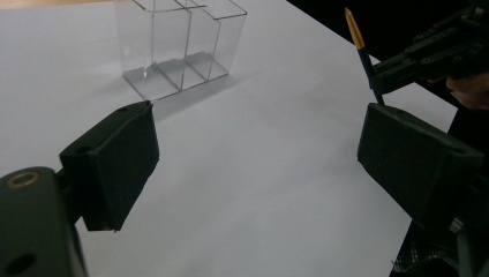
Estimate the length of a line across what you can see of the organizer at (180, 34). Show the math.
Actual size ≈ 13.1 cm
Edges: (120, 50), (235, 50)
Apparent size = 235 - 120 = 115 px
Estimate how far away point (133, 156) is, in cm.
8.1
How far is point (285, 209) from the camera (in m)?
0.234
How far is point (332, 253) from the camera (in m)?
0.218
